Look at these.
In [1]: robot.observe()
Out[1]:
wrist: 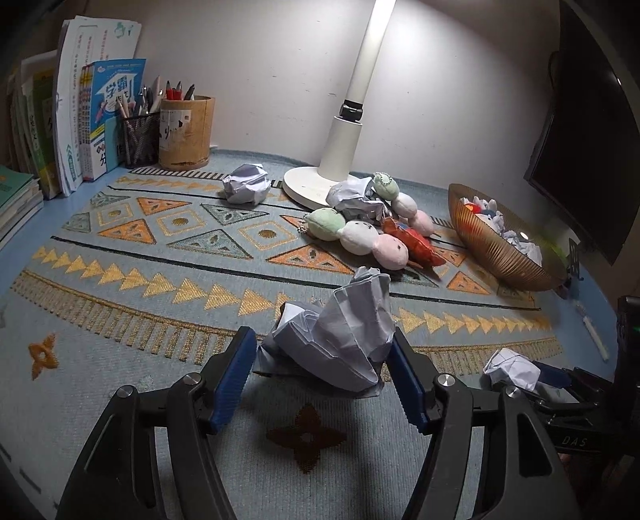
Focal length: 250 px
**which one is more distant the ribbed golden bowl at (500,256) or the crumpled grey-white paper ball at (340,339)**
the ribbed golden bowl

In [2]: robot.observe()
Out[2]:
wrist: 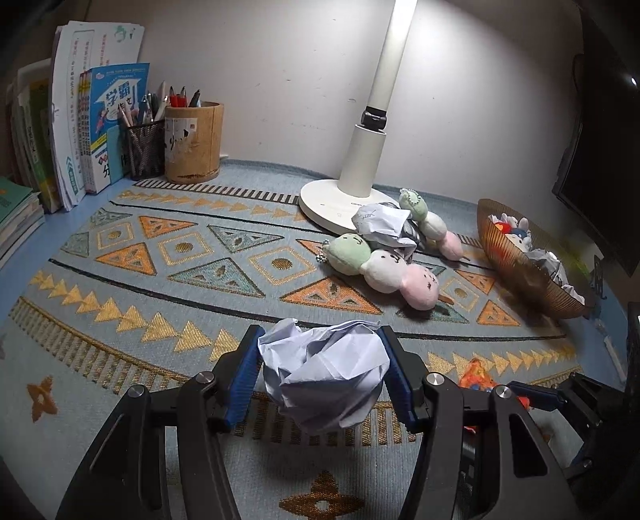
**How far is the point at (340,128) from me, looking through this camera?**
34.9 centimeters

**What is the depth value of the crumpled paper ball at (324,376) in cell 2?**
7.3 centimeters

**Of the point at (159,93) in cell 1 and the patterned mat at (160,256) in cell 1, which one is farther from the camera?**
the point at (159,93) in cell 1

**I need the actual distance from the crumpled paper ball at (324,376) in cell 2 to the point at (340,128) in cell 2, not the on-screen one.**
37.9 centimeters

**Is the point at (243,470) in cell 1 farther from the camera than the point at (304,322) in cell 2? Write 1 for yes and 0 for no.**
0

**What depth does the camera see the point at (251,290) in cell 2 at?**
19.3 centimeters

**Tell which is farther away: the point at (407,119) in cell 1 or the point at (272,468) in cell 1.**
the point at (407,119) in cell 1

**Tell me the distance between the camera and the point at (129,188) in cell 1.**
26.5 centimeters

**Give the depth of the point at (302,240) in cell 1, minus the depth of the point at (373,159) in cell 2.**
-5.0 centimeters

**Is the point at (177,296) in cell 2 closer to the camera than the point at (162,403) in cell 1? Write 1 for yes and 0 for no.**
0

